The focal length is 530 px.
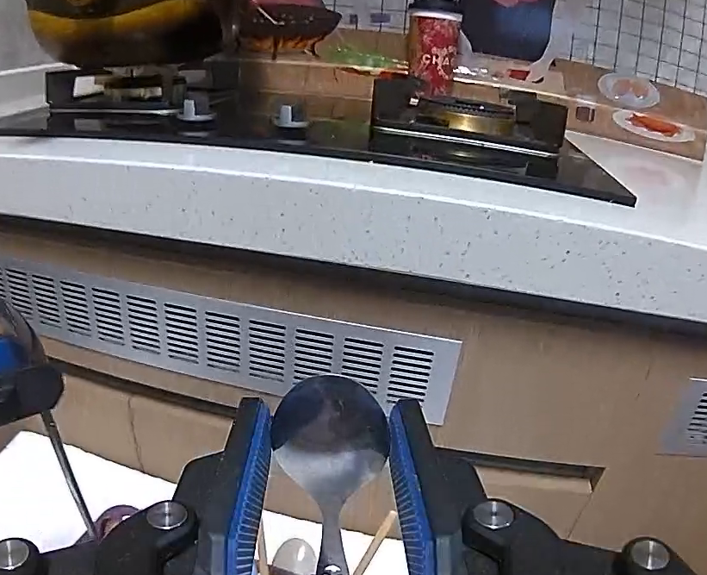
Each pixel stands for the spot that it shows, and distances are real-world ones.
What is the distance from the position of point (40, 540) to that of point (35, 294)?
9.48 inches

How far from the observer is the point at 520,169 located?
0.424 m

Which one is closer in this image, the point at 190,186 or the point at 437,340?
the point at 190,186

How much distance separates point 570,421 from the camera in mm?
393

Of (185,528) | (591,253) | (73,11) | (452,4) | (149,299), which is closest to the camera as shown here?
(185,528)

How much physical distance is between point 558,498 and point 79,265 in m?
0.472

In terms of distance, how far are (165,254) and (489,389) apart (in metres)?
0.272

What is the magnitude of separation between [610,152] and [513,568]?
0.719 metres

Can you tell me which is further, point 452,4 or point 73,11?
point 452,4

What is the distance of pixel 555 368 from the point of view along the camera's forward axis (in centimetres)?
37.6

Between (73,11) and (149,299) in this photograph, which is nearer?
(149,299)

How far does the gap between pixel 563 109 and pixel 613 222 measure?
0.222m

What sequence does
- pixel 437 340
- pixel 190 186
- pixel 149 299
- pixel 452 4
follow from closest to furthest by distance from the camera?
pixel 190 186, pixel 437 340, pixel 149 299, pixel 452 4

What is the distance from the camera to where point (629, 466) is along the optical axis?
400mm

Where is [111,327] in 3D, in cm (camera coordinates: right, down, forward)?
(-21.6, 3.6, 43.9)

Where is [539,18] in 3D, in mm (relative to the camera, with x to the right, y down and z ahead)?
(310, -437, 754)

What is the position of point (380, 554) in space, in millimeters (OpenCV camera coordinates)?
(27, 251, 455)

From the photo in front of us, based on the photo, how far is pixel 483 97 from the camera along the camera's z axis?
0.795m

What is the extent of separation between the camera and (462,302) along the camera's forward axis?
0.368 meters

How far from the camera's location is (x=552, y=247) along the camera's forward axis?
0.315 metres

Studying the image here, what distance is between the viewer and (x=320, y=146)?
420 mm

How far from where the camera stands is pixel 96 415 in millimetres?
499

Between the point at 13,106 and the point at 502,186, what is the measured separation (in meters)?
0.734
